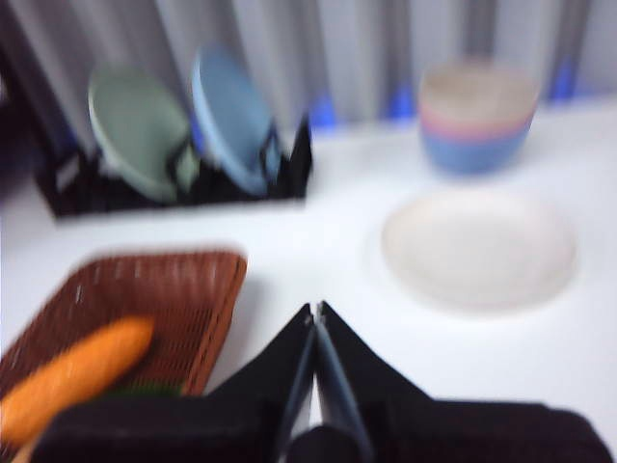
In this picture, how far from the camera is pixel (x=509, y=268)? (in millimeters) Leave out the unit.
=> 458
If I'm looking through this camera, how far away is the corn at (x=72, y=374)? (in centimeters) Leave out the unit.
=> 35.7
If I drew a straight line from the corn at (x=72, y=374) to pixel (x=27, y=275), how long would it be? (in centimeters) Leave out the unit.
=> 29.8
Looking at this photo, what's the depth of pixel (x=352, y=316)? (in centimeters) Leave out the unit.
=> 44.3
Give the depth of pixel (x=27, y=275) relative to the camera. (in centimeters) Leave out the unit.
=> 58.3
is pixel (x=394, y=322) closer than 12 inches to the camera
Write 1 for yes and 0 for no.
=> 0
